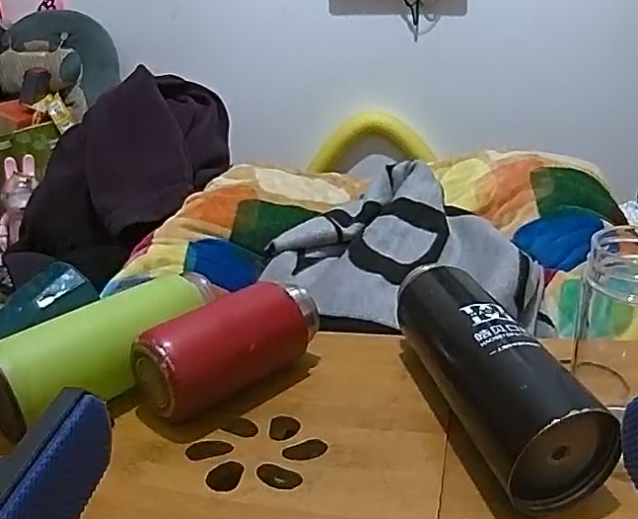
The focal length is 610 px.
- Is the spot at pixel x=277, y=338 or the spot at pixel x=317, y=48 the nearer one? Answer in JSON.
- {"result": "spot at pixel x=277, y=338"}
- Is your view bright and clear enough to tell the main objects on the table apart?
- Yes, the view is a little soft and grainy, but the main objects are easy to tell apart.
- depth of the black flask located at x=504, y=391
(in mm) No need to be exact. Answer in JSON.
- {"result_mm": 285}
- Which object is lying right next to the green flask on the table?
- The red flask
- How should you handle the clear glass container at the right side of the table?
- Grip it gently and avoid knocking it, since it looks like it could be fragile.
